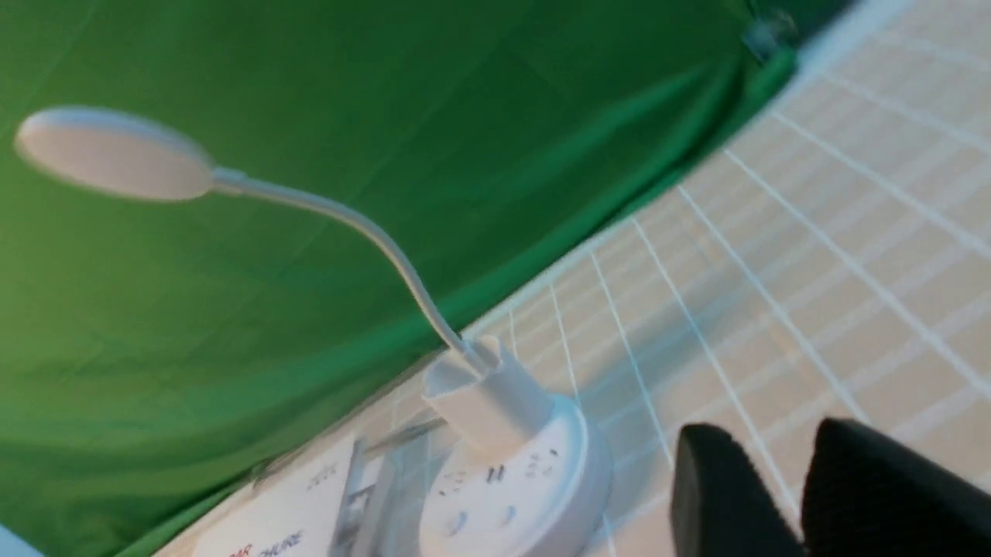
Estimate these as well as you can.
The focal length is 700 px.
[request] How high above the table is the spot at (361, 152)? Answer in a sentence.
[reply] It's 7 inches up.
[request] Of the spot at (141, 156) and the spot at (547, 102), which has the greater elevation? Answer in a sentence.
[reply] It's the spot at (141, 156).
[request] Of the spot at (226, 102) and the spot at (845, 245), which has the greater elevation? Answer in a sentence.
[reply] The spot at (226, 102) is higher.
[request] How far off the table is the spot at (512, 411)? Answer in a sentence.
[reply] It's 2 inches up.
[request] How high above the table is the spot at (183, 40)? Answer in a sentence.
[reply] Its height is 14 inches.
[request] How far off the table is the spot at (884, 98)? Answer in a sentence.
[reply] It's 0 inches up.
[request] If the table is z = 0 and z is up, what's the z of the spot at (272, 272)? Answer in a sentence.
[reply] It's 6 inches up.
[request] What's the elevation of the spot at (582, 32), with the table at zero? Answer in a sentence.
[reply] Its height is 6 inches.
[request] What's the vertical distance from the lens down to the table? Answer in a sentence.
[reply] The camera is at 11 inches.
